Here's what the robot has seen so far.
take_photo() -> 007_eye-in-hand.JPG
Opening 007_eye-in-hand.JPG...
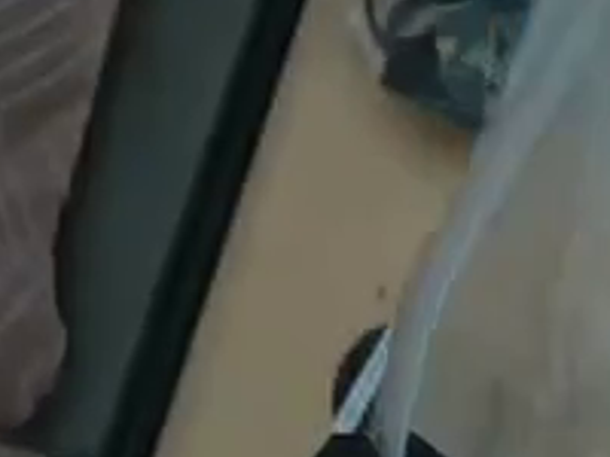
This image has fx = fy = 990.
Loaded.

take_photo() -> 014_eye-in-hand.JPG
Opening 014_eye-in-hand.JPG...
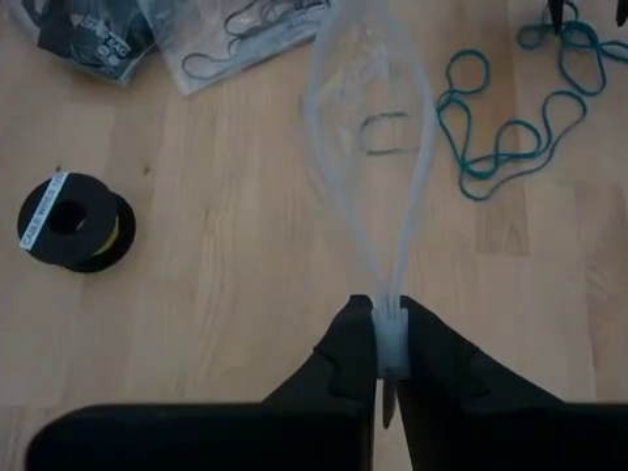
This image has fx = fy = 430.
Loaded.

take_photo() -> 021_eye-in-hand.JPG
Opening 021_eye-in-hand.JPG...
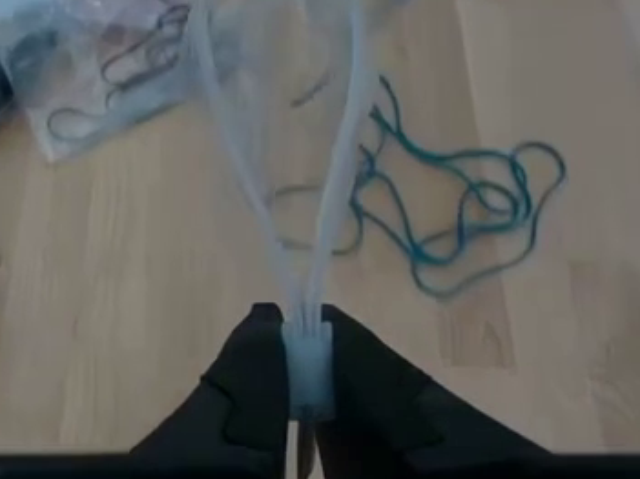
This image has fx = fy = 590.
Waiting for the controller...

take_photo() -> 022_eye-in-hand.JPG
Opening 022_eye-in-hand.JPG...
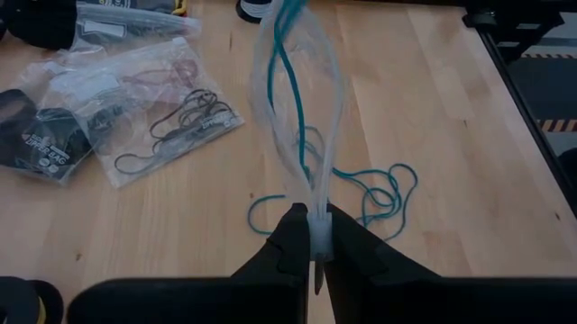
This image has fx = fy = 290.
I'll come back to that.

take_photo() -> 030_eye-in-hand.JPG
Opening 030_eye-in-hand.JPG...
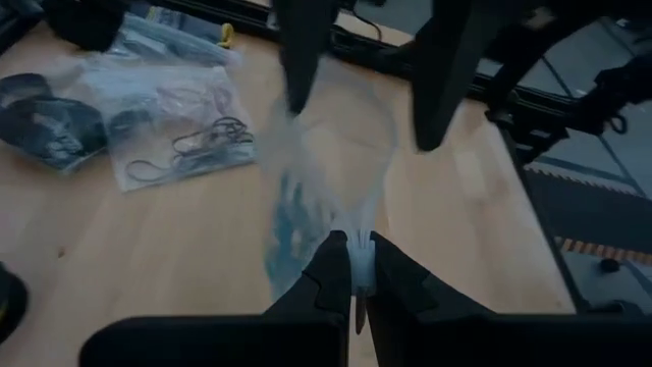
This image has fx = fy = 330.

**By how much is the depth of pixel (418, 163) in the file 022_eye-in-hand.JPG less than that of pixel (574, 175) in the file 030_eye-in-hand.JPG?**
1525 millimeters

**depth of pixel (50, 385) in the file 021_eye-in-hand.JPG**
320 millimeters

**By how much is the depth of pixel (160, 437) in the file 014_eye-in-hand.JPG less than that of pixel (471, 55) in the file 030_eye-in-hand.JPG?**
84 millimeters

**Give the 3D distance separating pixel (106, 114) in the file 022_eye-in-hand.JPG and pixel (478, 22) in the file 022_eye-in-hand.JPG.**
593 millimeters

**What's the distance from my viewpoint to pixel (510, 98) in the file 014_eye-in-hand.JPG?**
361 millimeters

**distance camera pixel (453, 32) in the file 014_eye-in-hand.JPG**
381 millimeters

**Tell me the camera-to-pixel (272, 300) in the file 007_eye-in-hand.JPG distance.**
493 millimeters

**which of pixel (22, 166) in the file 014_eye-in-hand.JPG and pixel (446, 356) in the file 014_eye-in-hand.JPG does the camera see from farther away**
pixel (22, 166) in the file 014_eye-in-hand.JPG

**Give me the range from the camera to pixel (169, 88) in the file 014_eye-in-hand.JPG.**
375 millimeters

